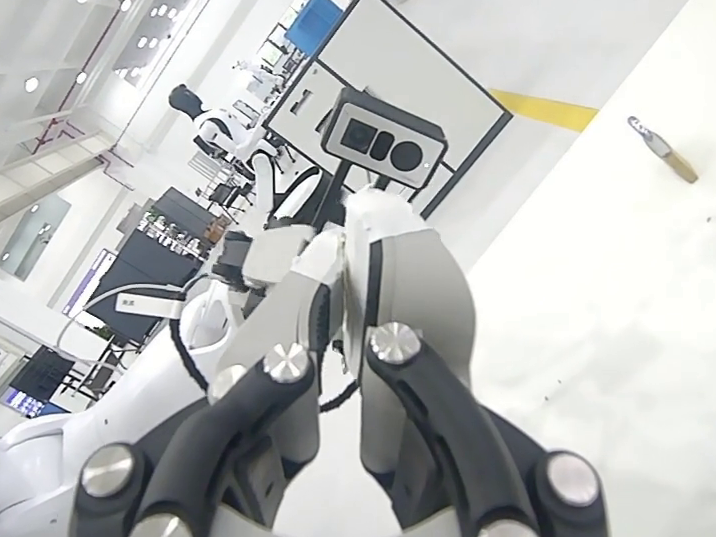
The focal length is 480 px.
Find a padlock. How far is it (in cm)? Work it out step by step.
Location: (663, 153)
Endpoints: (629, 117), (694, 181)
Size in the image = sqrt((694 - 629)^2 + (181 - 117)^2) = 91 px
Actual size ≈ 6.9 cm
Distance from the camera = focal length * actual size / size in the image = 480 * 6.9 / 91 = 36.4 cm
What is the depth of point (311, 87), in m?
1.93
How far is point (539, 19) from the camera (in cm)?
244.1
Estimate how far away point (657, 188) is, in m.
0.38
